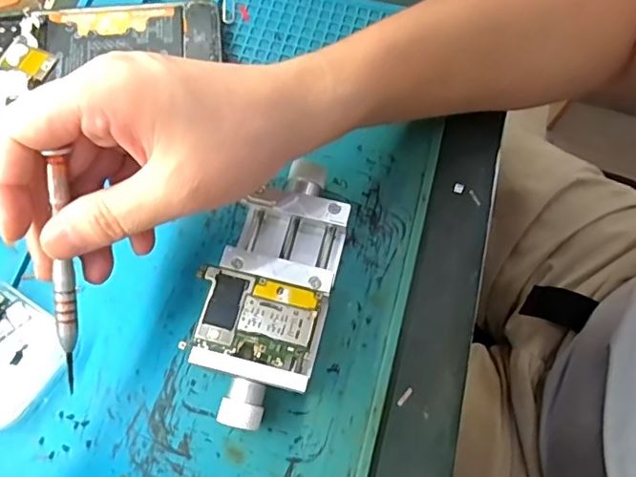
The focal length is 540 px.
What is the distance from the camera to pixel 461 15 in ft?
0.859

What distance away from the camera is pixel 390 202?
0.310 meters

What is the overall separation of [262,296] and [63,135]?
114 mm

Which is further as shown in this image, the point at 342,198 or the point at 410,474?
the point at 342,198

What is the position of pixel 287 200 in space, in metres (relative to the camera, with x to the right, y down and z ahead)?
(-0.016, -0.020, 0.278)

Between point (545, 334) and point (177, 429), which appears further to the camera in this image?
point (545, 334)

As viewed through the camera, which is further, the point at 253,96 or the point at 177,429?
the point at 177,429

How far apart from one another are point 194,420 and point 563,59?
0.268 metres

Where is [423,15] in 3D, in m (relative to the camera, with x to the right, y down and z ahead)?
(0.051, -0.107, 0.257)

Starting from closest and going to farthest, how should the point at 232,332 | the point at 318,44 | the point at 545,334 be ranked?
the point at 232,332
the point at 318,44
the point at 545,334

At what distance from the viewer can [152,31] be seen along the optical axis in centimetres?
33.3

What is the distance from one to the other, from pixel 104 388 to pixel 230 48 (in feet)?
0.718

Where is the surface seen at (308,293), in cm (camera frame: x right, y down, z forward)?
(-0.4, 2.7, 26.4)

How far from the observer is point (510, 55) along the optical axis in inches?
10.67

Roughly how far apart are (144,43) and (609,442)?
0.379m

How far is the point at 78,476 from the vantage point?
0.873 ft

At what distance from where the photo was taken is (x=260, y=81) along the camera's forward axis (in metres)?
0.220

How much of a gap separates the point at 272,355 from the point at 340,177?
114 millimetres

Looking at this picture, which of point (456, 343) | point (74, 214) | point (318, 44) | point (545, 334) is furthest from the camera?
point (545, 334)

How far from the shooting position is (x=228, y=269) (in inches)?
10.55

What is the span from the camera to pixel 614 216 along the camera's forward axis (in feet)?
1.771

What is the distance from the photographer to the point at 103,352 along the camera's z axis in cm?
28.5

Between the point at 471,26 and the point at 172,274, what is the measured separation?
0.665 ft
